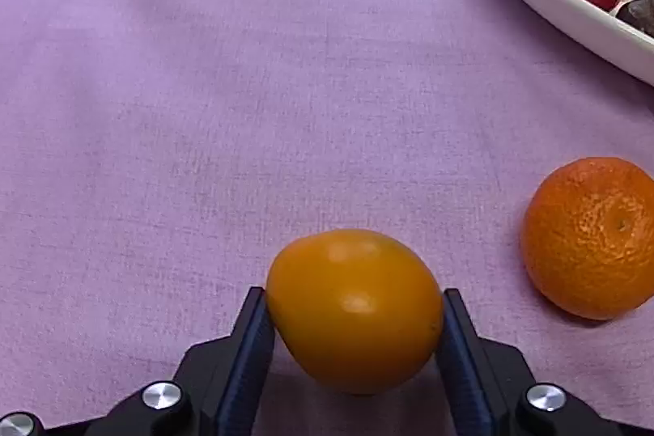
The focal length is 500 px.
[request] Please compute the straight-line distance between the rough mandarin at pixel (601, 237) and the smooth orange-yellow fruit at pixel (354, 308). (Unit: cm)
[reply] about 6.4 cm
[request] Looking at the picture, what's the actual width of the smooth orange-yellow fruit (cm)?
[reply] about 3.4 cm
